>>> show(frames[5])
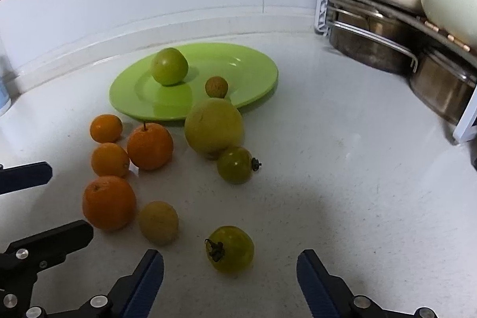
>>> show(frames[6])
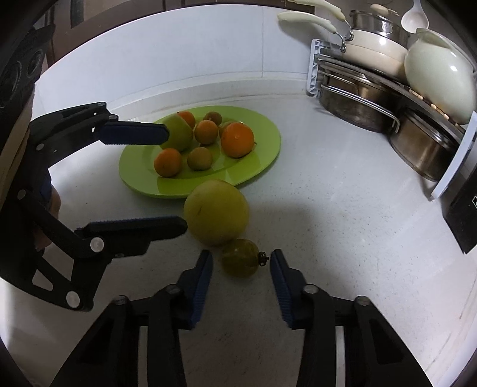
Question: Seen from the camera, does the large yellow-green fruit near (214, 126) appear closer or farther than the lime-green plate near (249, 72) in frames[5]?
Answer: closer

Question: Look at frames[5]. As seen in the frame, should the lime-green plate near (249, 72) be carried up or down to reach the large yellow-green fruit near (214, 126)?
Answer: down

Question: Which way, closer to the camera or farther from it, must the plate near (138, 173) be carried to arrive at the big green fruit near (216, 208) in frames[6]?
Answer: closer

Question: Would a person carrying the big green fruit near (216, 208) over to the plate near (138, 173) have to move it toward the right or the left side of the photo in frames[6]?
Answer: left

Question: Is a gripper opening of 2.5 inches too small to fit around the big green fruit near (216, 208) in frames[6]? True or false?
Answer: false

